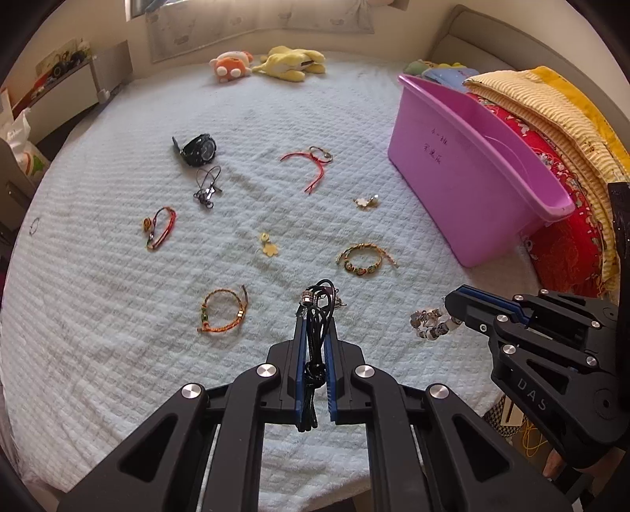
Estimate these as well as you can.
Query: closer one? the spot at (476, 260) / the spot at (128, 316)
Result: The spot at (128, 316).
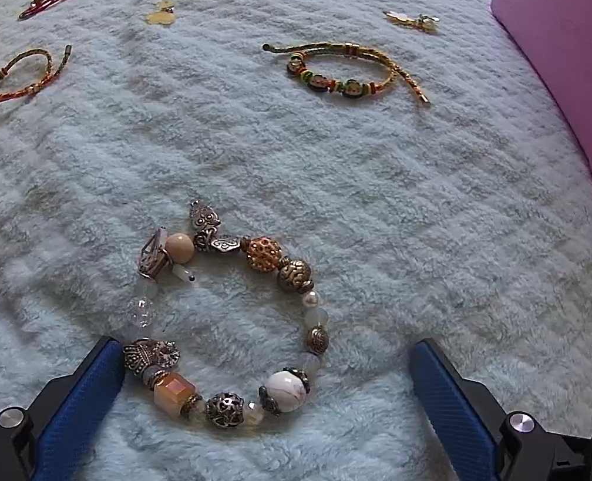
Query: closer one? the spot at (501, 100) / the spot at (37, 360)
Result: The spot at (37, 360).
